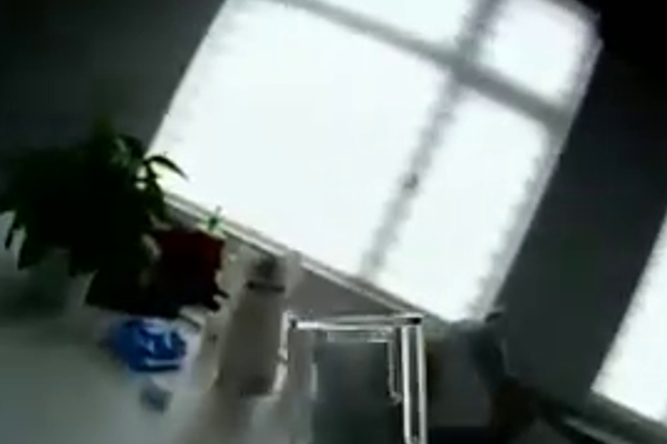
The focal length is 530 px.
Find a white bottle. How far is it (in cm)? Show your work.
Position in the image: (251, 346)
Opposite edges: (245, 395), (263, 253)
Size in pixels = sqrt((263 - 245)**2 + (395 - 253)**2) = 143 px
Actual size ~ 25.5 cm
Distance from the camera = focal length * actual size / size in pixels = 530 * 25.5 / 143 = 94.5 cm
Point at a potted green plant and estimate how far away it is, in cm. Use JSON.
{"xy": [85, 204], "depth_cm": 87.0}
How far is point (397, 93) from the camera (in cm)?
224.4
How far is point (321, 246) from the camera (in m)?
2.342
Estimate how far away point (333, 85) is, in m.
2.251
